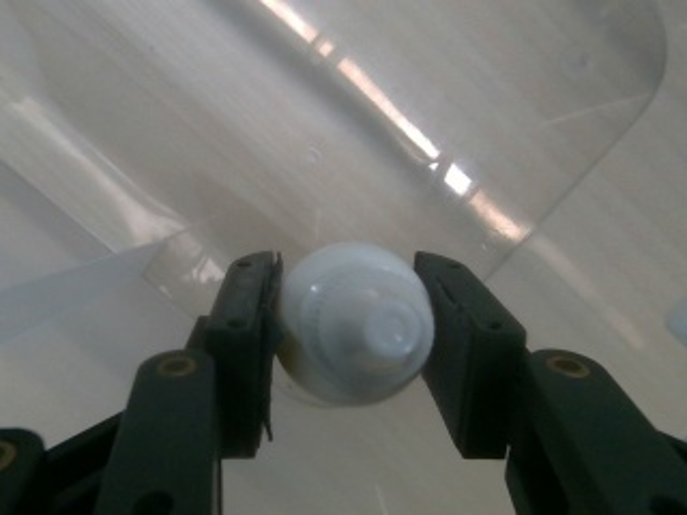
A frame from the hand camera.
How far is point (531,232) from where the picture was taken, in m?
around 0.166 m
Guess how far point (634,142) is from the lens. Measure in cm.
around 16.4 cm
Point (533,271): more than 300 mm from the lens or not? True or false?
false
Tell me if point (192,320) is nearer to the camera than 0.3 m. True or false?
true
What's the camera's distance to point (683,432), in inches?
around 7.2 in
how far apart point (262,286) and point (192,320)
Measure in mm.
around 81 mm
